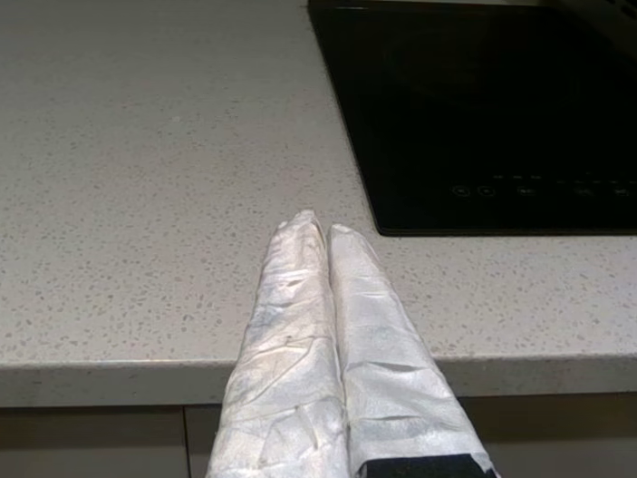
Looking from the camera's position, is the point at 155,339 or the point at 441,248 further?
the point at 441,248

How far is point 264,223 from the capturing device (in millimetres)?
411

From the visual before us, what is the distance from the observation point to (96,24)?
0.648 m

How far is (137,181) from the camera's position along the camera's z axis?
43.5cm

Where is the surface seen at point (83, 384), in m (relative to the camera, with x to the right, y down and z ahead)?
(-0.131, 0.081, 0.318)

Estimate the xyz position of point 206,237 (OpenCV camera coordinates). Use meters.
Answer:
(-0.076, -0.001, 0.396)

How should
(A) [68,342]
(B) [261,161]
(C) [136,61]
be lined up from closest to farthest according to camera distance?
(A) [68,342], (B) [261,161], (C) [136,61]

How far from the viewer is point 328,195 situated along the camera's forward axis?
44.6 cm

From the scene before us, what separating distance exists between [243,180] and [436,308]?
0.176 m

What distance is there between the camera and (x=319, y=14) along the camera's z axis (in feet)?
2.337

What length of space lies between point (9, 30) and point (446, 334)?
55.8 centimetres

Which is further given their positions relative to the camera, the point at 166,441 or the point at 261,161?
the point at 261,161

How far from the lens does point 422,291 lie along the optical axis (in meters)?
0.377

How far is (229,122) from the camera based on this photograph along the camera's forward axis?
0.512 meters

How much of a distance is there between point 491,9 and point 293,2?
0.798 feet

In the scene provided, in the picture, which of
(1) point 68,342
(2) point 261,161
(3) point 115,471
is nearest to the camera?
(1) point 68,342

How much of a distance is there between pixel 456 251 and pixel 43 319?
0.268 meters

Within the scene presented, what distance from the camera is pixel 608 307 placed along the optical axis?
38.5 centimetres

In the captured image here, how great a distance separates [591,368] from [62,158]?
0.397 meters

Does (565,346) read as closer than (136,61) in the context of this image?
Yes

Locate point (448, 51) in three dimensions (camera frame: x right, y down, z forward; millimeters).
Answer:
(138, -200, 659)

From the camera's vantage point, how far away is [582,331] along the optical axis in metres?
0.367

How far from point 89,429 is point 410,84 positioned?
0.424 meters
